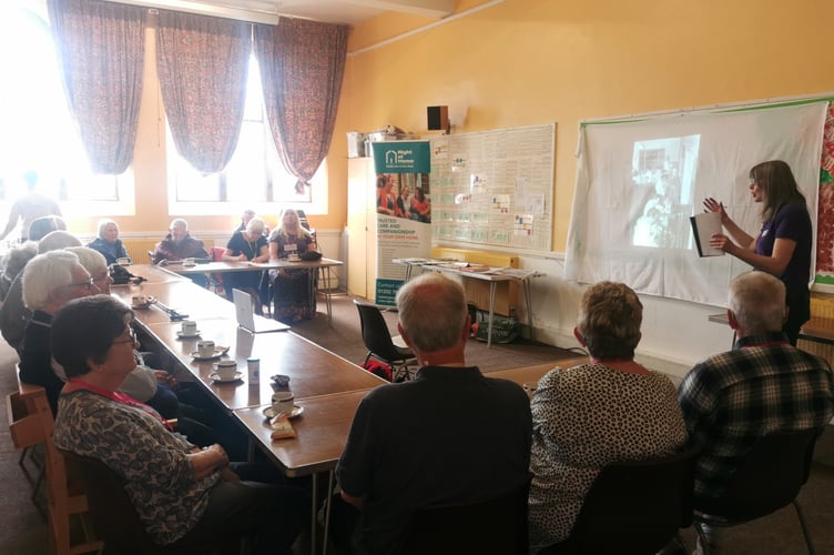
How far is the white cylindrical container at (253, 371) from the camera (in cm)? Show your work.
Edges: (253, 357), (253, 384)
Actual size: about 10.8 cm
Apparent size = 384 - 357 = 27 px
Focal length: about 650 px
Distance = focal length * actual size / apparent size = 650 * 10.8 / 27 = 260.0 cm
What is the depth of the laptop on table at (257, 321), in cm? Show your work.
Edges: (234, 289), (285, 331)
Actual size: about 36.6 cm
Apparent size = sqrt((285 - 234)^2 + (331 - 289)^2) = 66 px
Distance = focal length * actual size / apparent size = 650 * 36.6 / 66 = 360.5 cm
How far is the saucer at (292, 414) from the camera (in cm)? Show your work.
Edges: (262, 412), (303, 410)
Actual size: about 14.3 cm
Apparent size = sqrt((303 - 262)^2 + (412 - 410)^2) = 41 px
Distance = focal length * actual size / apparent size = 650 * 14.3 / 41 = 226.7 cm
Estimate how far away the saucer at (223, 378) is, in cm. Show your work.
Edges: (209, 378), (243, 377)
Actual size: about 14.0 cm
Apparent size = sqrt((243 - 209)^2 + (378 - 377)^2) = 34 px
Distance = focal length * actual size / apparent size = 650 * 14.0 / 34 = 267.6 cm
